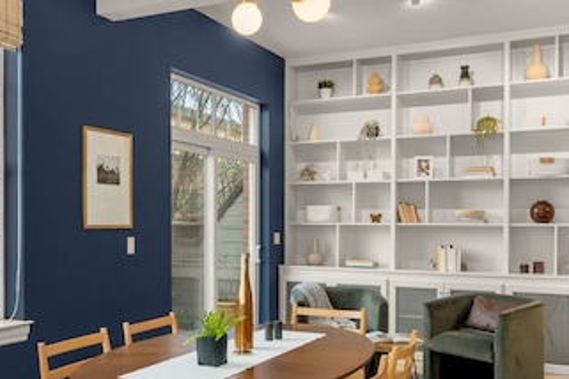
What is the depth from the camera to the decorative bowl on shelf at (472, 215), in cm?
592.2
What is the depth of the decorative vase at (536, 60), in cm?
567.6
